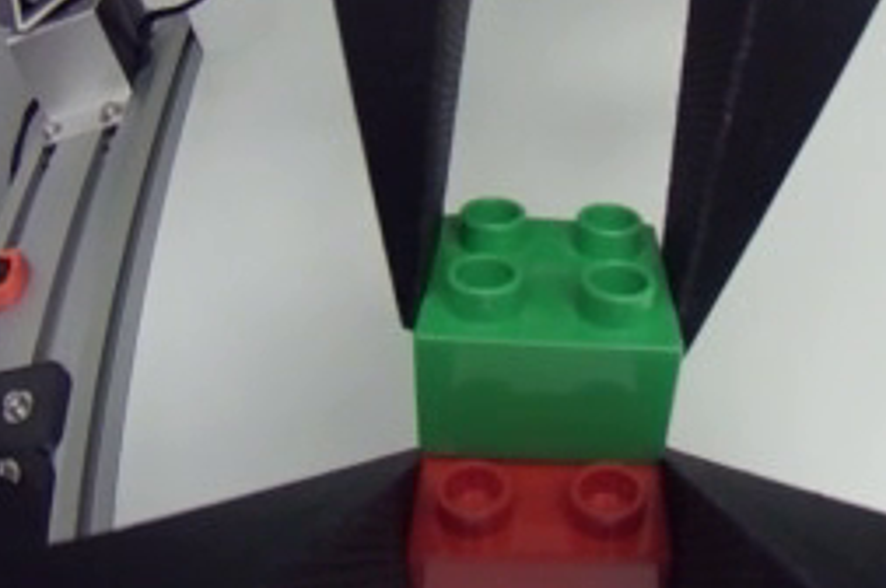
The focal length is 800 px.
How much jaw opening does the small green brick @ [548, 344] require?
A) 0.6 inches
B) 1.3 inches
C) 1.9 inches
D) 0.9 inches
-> B) 1.3 inches
